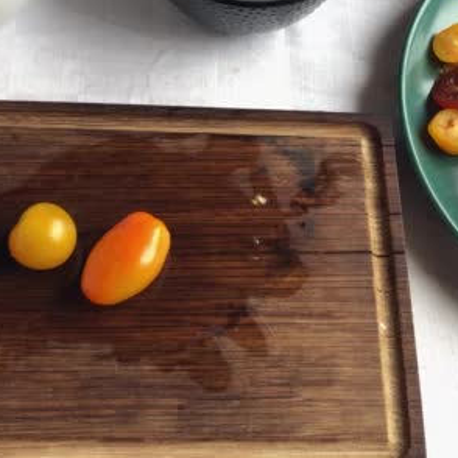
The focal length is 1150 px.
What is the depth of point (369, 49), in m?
0.52
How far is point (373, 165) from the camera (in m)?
0.48
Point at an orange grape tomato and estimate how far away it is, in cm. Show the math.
Pixel: (125, 259)
Opposite edges: (89, 299), (161, 220)
Apparent span = √((161 − 89)² + (299 − 220)²) = 107 px
Real span ≈ 4.0 cm
Distance from the camera = focal length × real span ÷ apparent span = 1150 × 4.0 ÷ 107 = 43.0 cm
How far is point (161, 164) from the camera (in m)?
0.47
